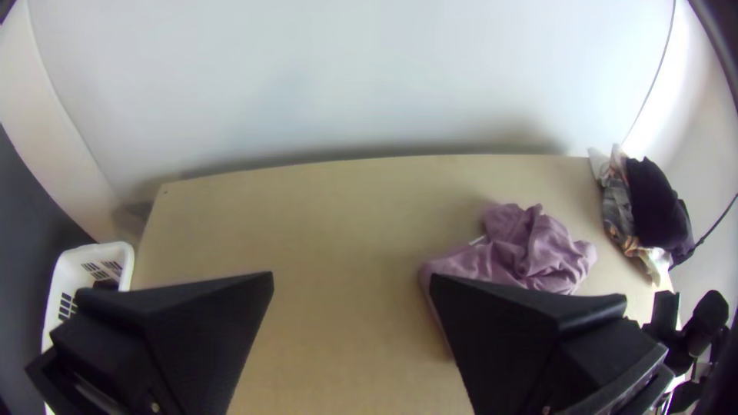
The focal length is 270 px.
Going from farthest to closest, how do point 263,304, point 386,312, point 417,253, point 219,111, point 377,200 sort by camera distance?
point 219,111, point 377,200, point 417,253, point 386,312, point 263,304

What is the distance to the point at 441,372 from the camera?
10.55 inches

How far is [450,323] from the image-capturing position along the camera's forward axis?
8.8cm

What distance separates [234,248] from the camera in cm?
38.0

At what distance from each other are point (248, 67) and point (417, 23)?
0.323 metres

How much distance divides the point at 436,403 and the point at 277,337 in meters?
0.216

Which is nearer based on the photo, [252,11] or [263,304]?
[263,304]

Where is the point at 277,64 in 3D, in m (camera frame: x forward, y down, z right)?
(0.425, -0.276, -0.136)

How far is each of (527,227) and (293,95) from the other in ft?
1.589

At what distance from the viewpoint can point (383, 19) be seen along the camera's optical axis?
371mm

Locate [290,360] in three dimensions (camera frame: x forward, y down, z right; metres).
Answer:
(0.286, 0.183, -0.074)

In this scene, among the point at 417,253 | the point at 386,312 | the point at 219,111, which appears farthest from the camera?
the point at 219,111

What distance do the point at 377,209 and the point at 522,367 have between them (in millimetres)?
370

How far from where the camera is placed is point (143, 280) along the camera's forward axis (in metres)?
0.344

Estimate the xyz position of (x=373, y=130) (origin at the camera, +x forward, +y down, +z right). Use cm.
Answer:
(57.4, -18.4, 5.3)

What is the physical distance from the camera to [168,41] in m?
0.333

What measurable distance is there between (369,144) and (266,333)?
462 millimetres

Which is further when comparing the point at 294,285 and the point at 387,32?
the point at 387,32

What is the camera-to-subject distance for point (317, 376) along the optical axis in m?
0.274

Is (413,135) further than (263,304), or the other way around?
(413,135)

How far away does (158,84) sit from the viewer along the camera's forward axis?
401 millimetres

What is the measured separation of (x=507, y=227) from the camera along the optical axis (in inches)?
14.17

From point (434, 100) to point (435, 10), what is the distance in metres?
0.204
